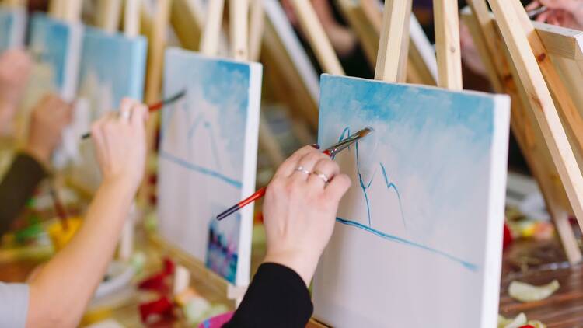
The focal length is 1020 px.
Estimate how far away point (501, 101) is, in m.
1.062
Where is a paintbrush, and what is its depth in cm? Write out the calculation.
Pixel: (327, 152)
Edges: (217, 219), (371, 127)
Span in the image = sqrt((371 - 217)^2 + (219 - 127)^2) = 179 px
True span: about 21.4 cm
Depth = focal length * true span / span in the image = 1020 * 21.4 / 179 = 121.9 cm
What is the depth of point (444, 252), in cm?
112.3
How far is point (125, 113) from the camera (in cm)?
149.3
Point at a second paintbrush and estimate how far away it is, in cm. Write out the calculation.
Pixel: (154, 106)
Edges: (81, 137), (186, 93)
Span in the image = sqrt((186 - 81)^2 + (137 - 93)^2) = 114 px
True span: about 17.4 cm
Depth = focal length * true span / span in the image = 1020 * 17.4 / 114 = 155.7 cm
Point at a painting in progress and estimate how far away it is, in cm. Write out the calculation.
Pixel: (209, 158)
Edges: (207, 58), (214, 270)
Span in the image = sqrt((214 - 207)^2 + (270 - 58)^2) = 212 px
True span: about 30.5 cm
Depth = focal length * true span / span in the image = 1020 * 30.5 / 212 = 146.7 cm
